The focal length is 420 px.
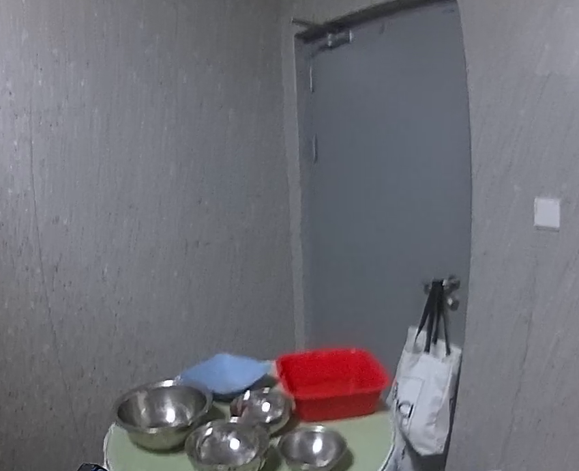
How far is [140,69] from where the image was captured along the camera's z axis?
163.2cm

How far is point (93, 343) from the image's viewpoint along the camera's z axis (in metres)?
1.538

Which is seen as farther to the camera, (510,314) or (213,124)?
(213,124)

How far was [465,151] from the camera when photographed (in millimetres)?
1451

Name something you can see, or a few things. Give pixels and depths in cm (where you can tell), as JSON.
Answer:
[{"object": "red tub", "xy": [333, 382]}, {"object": "white tote bag", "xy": [428, 396], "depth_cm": 142.9}, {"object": "pale blue plate", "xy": [225, 373], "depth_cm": 108.7}, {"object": "grey door", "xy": [387, 229], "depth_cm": 180.9}]

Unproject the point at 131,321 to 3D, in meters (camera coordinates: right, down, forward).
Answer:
(-0.647, 0.331, 1.644)

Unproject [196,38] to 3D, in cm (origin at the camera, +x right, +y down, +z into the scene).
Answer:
(-41.3, -92.0, 179.5)

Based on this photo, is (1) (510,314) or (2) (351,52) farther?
(2) (351,52)

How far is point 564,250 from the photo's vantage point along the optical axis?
43.92 inches

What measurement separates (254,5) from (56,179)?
1.297 m

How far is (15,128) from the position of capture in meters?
1.324

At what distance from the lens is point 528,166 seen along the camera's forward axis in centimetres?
119.4

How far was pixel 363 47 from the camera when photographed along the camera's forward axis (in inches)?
71.13

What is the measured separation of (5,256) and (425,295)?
1.624 metres

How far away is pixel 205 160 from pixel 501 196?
1213 millimetres

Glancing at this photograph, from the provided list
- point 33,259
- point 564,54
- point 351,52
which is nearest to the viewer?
point 564,54

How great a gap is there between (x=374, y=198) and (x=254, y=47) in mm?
964

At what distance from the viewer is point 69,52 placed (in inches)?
56.29
